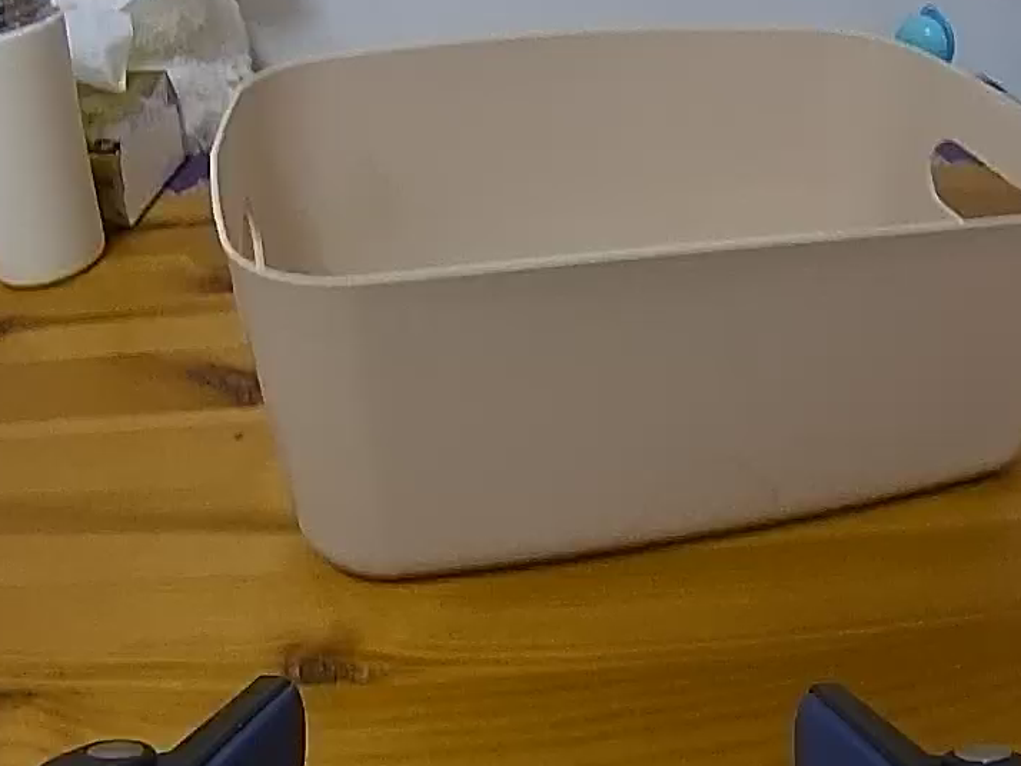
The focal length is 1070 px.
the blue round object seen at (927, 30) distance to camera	69.9 centimeters
